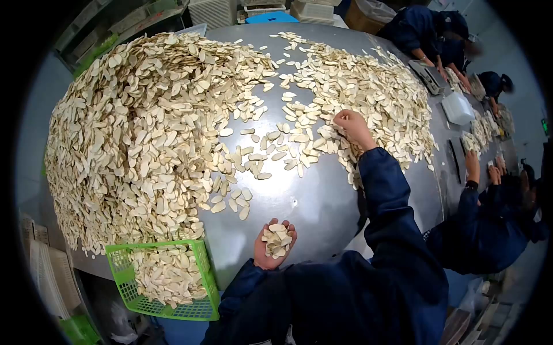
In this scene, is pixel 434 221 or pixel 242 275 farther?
pixel 434 221

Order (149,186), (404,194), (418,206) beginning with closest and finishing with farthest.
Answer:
(149,186) → (404,194) → (418,206)

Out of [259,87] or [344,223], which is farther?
[259,87]

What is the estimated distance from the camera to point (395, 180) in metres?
0.360

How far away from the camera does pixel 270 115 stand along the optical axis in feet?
1.663

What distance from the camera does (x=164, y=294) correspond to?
1.057 feet

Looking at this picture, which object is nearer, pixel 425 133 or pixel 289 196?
pixel 289 196

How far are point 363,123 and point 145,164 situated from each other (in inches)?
21.43

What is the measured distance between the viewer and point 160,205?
35.2 centimetres

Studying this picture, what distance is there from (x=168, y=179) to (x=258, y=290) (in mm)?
330

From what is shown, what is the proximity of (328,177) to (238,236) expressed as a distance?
0.294 m

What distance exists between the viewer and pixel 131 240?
0.374 m

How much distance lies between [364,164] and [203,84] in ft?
1.571

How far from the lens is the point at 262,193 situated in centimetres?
46.5

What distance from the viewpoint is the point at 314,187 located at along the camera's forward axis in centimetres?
47.7

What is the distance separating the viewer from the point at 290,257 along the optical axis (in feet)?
1.442

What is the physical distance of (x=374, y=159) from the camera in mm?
376

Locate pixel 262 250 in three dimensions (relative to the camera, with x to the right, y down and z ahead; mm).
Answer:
(-56, 159, 396)

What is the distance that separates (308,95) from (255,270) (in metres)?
0.543

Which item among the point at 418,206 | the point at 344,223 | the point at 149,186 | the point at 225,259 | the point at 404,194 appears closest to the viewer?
the point at 149,186

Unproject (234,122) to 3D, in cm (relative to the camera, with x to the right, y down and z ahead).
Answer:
(-15.1, -17.9, 49.0)

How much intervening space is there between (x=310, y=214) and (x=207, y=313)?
391 millimetres

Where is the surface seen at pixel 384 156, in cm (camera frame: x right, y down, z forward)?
(23.3, -6.4, 37.2)
